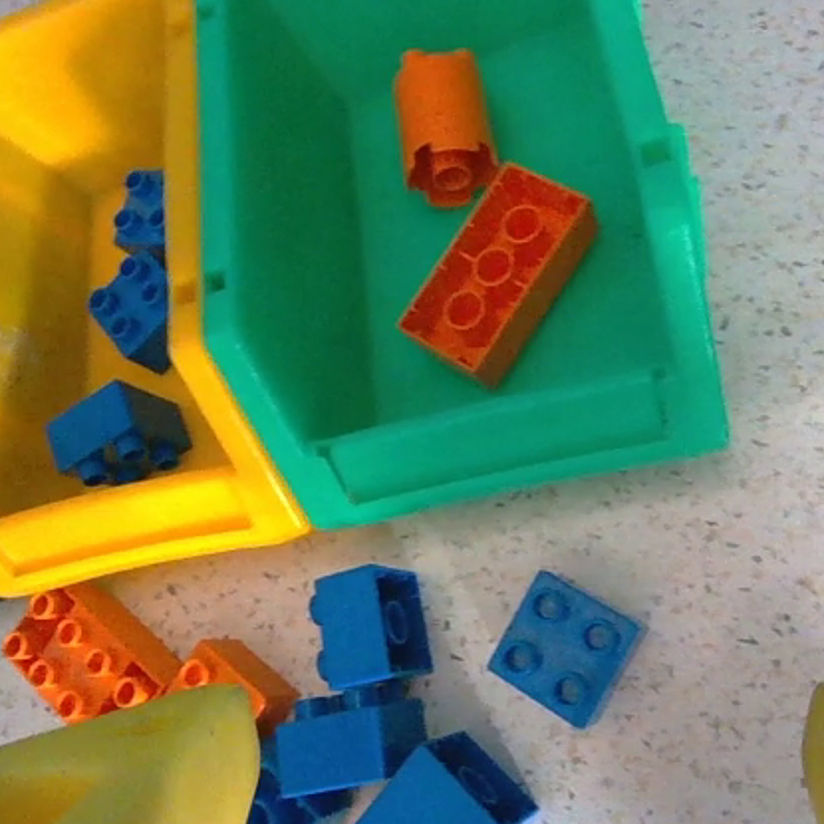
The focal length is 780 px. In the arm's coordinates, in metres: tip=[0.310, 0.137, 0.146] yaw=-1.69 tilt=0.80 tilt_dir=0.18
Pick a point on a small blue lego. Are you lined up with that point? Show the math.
Small blue lego: at (124, 433)
Where the gripper would land if it went straight down: (666, 696)
Gap right in the image ≈ -0.165 m
Gap up in the image ≈ 0.081 m
Image right, in the arm's axes = (cos(yaw), sin(yaw)) = (cos(-1.69), sin(-1.69)) = (-0.119, -0.993)
Image up, in the arm's axes = (-sin(yaw), cos(yaw)) = (0.993, -0.119)
Move = gap right · image right + gap up · image up = -0.165 · (-0.119, -0.993) + 0.081 · (0.993, -0.119) = (0.100, 0.154) m
New position = tip + move = (0.310, 0.137) + (0.100, 0.154) = (0.410, 0.291) m
Length of the move = √(0.100² + 0.154²) = 0.184 m
Lined up (within 0.02 m)? 0.184 ≥ 0.02, so no
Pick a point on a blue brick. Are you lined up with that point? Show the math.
Blue brick: at (564, 648)
Where the gripper would land if it went straight down: (666, 696)
Gap right in the image ≈ -0.025 m
Gap up in the image ≈ 0.013 m
Image right, in the arm's axes = (cos(yaw), sin(yaw)) = (cos(-1.69), sin(-1.69)) = (-0.119, -0.993)
Image up, in the arm's axes = (-sin(yaw), cos(yaw)) = (0.993, -0.119)
Move = gap right · image right + gap up · image up = -0.025 · (-0.119, -0.993) + 0.013 · (0.993, -0.119) = (0.016, 0.023) m
New position = tip + move = (0.310, 0.137) + (0.016, 0.023) = (0.326, 0.160) m
Length of the move = √(0.016² + 0.023²) = 0.028 m
Lined up (within 0.02 m)? 0.028 ≥ 0.02, so no
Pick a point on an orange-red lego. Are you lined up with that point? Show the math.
Orange-red lego: at (529, 231)
Where the gripper would land if it went straight down: (666, 696)
Gap right in the image ≈ -0.032 m
Gap up in the image ≈ 0.140 m
Image right, in the arm's axes = (cos(yaw), sin(yaw)) = (cos(-1.69), sin(-1.69)) = (-0.119, -0.993)
Image up, in the arm's axes = (-sin(yaw), cos(yaw)) = (0.993, -0.119)
Move = gap right · image right + gap up · image up = -0.032 · (-0.119, -0.993) + 0.140 · (0.993, -0.119) = (0.143, 0.015) m
New position = tip + move = (0.310, 0.137) + (0.143, 0.015) = (0.453, 0.152) m
Length of the move = √(0.143² + 0.015²) = 0.144 m
Lined up (within 0.02 m)? 0.144 ≥ 0.02, so no
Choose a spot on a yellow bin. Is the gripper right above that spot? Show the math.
Yellow bin: at (18, 122)
Where the gripper would land if it went straight down: (666, 696)
Gap right in the image ≈ -0.215 m
Gap up in the image ≈ 0.200 m
Image right, in the arm's axes = (cos(yaw), sin(yaw)) = (cos(-1.69), sin(-1.69)) = (-0.119, -0.993)
Image up, in the arm's axes = (-sin(yaw), cos(yaw)) = (0.993, -0.119)
Move = gap right · image right + gap up · image up = -0.215 · (-0.119, -0.993) + 0.200 · (0.993, -0.119) = (0.224, 0.190) m
New position = tip + move = (0.310, 0.137) + (0.224, 0.190) = (0.534, 0.327) m
Length of the move = √(0.224² + 0.190²) = 0.294 m
Lined up (within 0.02 m)? 0.294 ≥ 0.02, so no
